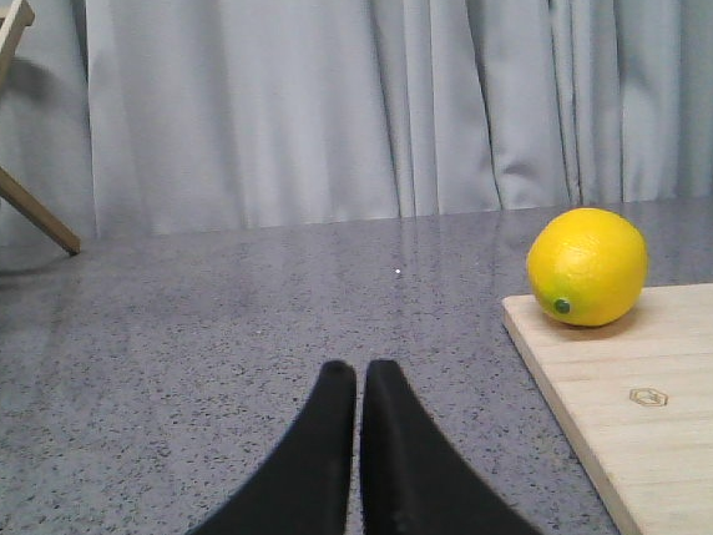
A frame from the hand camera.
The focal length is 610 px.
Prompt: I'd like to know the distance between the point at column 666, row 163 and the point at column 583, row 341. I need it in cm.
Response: 45.8 cm

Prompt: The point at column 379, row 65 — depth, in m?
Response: 0.701 m from the camera.

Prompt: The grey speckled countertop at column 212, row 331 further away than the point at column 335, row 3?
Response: No.

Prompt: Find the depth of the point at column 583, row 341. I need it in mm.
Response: Somewhere near 358 mm.

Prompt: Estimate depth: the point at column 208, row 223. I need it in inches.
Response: 29.5 in.

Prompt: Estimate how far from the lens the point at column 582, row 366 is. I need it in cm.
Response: Estimated at 33.0 cm.

